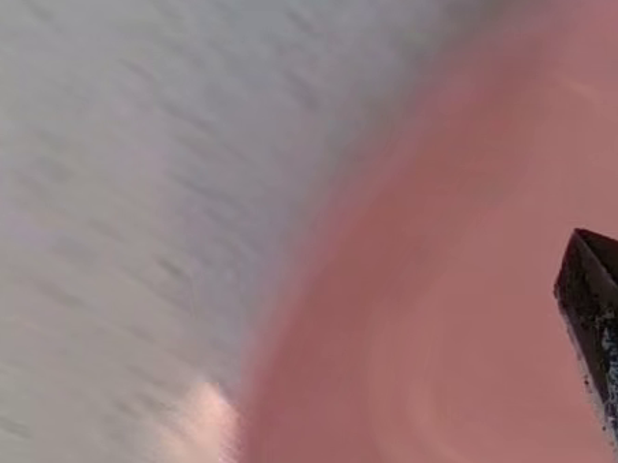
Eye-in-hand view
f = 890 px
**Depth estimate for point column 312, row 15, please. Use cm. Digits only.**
14.8

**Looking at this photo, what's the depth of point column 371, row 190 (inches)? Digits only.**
6.6

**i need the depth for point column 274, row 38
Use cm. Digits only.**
14.9

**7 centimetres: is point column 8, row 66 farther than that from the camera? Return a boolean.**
true

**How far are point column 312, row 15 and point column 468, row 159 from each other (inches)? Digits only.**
1.6

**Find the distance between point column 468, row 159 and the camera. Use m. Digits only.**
0.169

